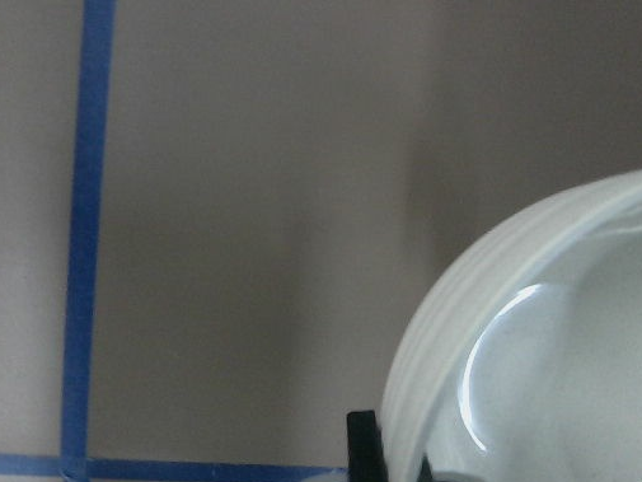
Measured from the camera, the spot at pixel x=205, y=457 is 24.9cm away.
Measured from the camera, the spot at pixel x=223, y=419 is 24.5cm away.
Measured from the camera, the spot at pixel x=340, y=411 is 25.0cm away.
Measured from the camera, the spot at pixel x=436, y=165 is 22.7cm away.
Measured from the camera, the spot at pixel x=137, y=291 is 22.7cm away.
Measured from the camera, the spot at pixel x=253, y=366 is 24.1cm away.
